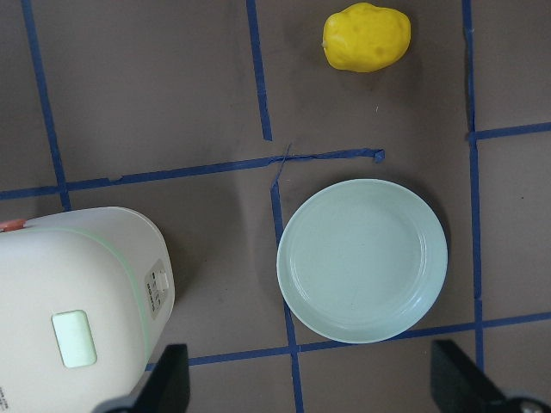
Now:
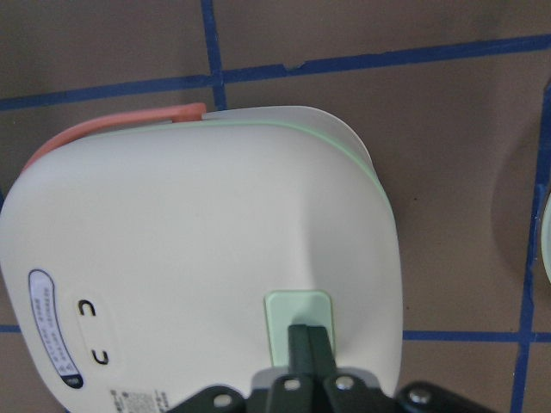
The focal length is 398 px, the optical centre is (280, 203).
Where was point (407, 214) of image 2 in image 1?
[202, 271]
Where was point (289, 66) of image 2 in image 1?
[112, 179]
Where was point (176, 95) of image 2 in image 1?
[32, 200]
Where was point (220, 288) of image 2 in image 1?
[28, 321]
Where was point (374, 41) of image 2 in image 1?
[165, 163]
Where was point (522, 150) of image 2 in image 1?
[264, 225]
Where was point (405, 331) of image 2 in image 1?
[214, 356]
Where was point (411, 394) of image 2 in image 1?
on the gripper
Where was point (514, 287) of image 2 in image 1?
[278, 315]
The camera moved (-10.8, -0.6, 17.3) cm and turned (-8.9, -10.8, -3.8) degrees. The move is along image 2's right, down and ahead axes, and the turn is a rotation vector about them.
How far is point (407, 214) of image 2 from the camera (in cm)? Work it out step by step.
Same point in image 1: (202, 271)
Lens distortion: small
Without the rotation = (202, 271) rotated by (8.9, 10.8, 3.8) degrees = (276, 205)
Shift in x = 276 - 407 = -131 px
Pixels from centre = 276 - 280 = -4 px
Depth = (focal length * move right - pixels from centre * move ahead) / shift = (398 * (-10.8) - (-4) * 17.3) / (-131) = (-4298.4 - (-69.2)) / (-131) = -4229.2 / (-131) = 32.3 cm
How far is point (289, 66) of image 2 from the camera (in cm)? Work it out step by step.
Same point in image 1: (112, 179)
Lens distortion: small
Without the rotation = (112, 179) rotated by (8.9, 10.8, 3.8) degrees = (196, 111)
Shift in x = 196 - 289 = -93 px
Pixels from centre = 196 - 280 = -84 px
Depth = (focal length * move right - pixels from centre * move ahead) / shift = (398 * (-10.8) - (-84) * 17.3) / (-93) = (-4298.4 - (-1453.2)) / (-93) = -2845.2 / (-93) = 30.6 cm
